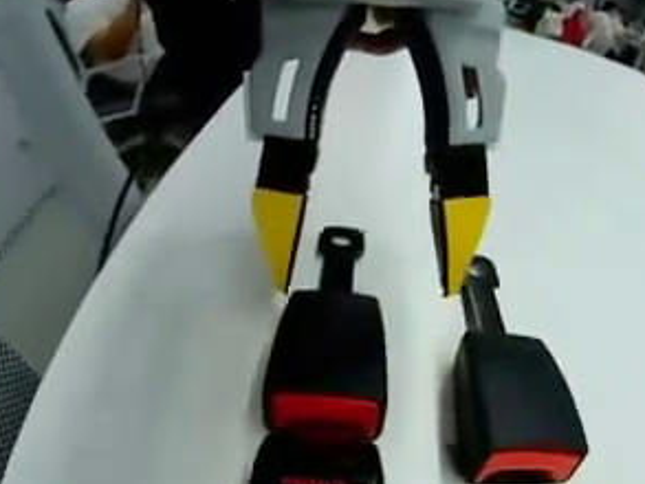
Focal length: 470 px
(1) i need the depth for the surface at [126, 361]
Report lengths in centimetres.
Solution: The surface at [126, 361] sits 21.9 cm from the camera.
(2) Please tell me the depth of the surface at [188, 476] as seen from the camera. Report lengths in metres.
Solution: The surface at [188, 476] appears at a camera distance of 0.172 m.
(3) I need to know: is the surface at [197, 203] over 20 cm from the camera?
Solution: Yes
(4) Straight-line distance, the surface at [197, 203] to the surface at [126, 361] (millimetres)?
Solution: Taking depth into account, the surface at [197, 203] and the surface at [126, 361] are 147 mm apart.
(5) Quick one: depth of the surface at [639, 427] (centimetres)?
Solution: The distance between the lens and the surface at [639, 427] is 19.5 cm.
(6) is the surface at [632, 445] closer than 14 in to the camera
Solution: Yes
